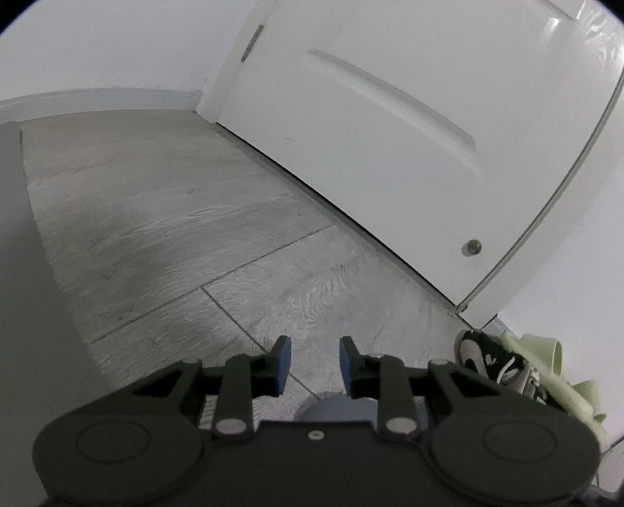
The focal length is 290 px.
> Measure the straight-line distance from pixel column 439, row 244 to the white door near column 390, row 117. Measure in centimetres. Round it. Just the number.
28
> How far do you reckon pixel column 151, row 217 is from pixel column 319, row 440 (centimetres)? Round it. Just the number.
40
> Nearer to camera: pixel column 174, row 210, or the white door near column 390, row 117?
pixel column 174, row 210
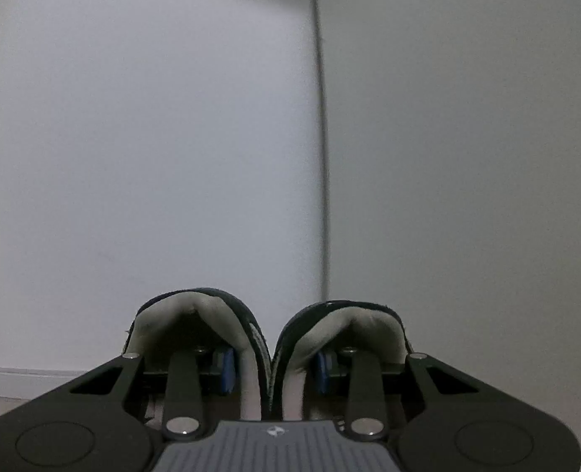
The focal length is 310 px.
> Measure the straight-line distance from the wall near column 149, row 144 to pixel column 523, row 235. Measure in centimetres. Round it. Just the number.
54
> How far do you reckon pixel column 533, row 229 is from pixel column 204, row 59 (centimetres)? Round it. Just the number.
59
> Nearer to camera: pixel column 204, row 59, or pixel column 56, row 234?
pixel column 56, row 234
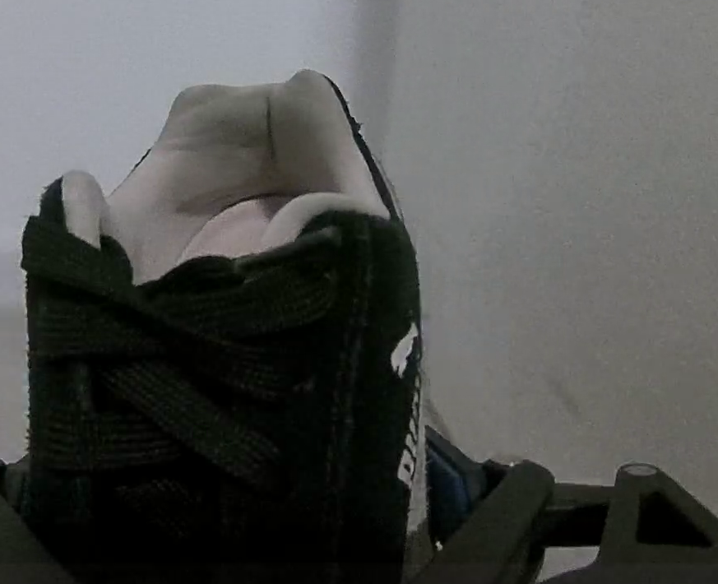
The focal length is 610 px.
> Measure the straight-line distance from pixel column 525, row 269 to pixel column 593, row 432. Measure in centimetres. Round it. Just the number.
10
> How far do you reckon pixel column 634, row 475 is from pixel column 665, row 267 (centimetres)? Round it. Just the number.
18
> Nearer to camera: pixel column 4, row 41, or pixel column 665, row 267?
pixel column 665, row 267
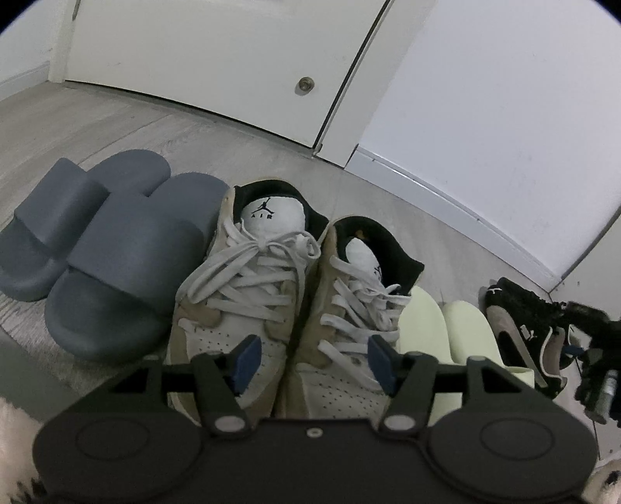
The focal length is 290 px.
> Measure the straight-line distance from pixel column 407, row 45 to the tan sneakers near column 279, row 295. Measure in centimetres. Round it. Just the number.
52
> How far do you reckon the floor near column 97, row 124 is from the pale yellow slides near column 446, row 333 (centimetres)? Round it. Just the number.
69
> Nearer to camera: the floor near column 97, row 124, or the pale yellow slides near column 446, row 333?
pale yellow slides
